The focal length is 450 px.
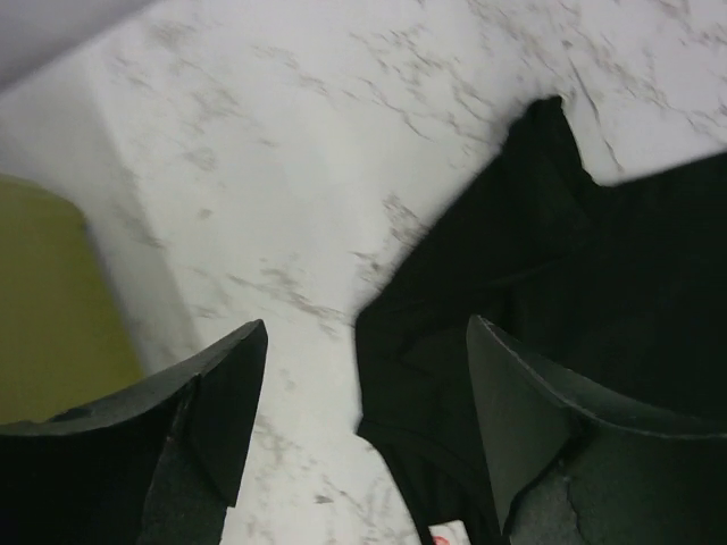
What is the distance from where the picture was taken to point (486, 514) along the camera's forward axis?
12.98 inches

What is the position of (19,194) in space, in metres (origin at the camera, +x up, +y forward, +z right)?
(0.056, 0.311, -0.247)

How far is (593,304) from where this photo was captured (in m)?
0.311

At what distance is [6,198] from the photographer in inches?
11.67

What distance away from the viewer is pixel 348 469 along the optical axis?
1.153ft

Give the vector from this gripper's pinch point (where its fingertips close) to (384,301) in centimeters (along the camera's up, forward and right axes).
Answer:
(-0.2, 18.7, 1.3)

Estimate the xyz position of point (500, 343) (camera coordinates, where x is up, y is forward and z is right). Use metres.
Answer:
(-0.018, 0.119, 0.035)

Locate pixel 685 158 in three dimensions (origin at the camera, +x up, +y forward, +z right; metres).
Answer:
(0.078, 0.297, 0.213)

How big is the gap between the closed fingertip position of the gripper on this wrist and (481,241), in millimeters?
192

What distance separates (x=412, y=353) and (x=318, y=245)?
10.9 cm

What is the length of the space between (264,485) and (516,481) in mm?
316

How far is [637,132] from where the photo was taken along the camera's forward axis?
0.301 meters

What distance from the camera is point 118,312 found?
359 millimetres

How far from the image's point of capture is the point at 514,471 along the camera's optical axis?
0.102 metres

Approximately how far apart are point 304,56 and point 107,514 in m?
0.338

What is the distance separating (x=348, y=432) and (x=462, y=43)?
303 mm

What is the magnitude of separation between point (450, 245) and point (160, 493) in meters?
0.271

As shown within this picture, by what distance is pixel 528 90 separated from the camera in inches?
12.25

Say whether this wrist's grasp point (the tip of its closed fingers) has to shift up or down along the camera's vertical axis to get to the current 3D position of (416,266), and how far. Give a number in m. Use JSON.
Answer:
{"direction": "up", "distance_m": 0.024}

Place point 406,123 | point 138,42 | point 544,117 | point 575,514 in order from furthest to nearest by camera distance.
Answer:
point 138,42, point 406,123, point 544,117, point 575,514

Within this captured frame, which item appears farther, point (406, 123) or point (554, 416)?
point (406, 123)

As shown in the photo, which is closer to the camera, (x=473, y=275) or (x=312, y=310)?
(x=473, y=275)

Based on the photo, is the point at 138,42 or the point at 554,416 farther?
the point at 138,42

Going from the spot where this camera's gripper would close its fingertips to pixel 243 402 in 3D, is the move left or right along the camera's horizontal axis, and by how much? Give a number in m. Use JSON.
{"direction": "left", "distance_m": 0.033}

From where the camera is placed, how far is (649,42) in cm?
29.7

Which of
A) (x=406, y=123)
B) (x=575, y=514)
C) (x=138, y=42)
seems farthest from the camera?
(x=138, y=42)

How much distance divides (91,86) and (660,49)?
17.03 inches
